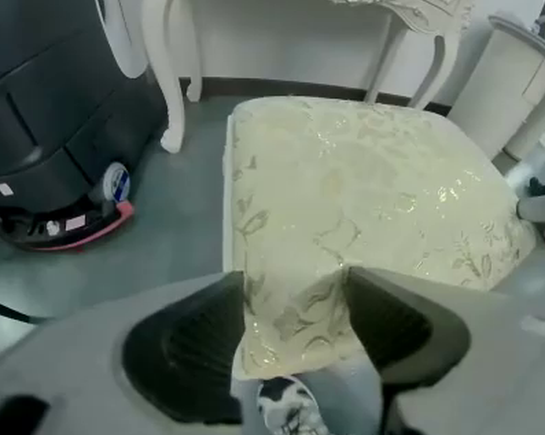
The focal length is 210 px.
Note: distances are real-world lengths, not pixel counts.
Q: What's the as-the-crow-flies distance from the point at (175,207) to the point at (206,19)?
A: Close to 0.846 m.
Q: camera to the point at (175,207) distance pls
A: Somewhere near 0.631 m.
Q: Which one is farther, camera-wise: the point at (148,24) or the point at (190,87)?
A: The point at (190,87) is farther.
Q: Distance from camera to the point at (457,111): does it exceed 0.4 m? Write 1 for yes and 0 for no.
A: 1
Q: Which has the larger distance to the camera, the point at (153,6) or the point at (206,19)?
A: The point at (206,19), it's more distant.
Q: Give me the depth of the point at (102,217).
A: 0.507 m or so.
